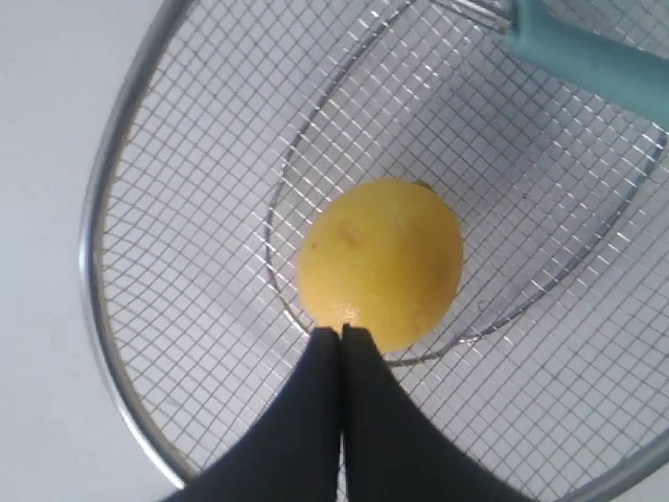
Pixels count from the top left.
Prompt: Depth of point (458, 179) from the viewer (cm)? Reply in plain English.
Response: It's about 21.9 centimetres away.

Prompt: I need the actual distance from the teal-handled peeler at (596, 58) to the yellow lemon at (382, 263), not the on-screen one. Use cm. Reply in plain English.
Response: approx 10.8 centimetres

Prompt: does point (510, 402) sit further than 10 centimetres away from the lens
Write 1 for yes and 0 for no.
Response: 1

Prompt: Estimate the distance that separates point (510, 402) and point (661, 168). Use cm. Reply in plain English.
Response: ~11.8 centimetres

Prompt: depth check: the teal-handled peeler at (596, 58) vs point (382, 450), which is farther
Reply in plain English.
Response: The farther one is the teal-handled peeler at (596, 58).

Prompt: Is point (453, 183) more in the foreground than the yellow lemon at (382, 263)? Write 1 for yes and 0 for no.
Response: 0

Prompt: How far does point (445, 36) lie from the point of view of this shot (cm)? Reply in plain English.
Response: Approximately 21.5 centimetres.

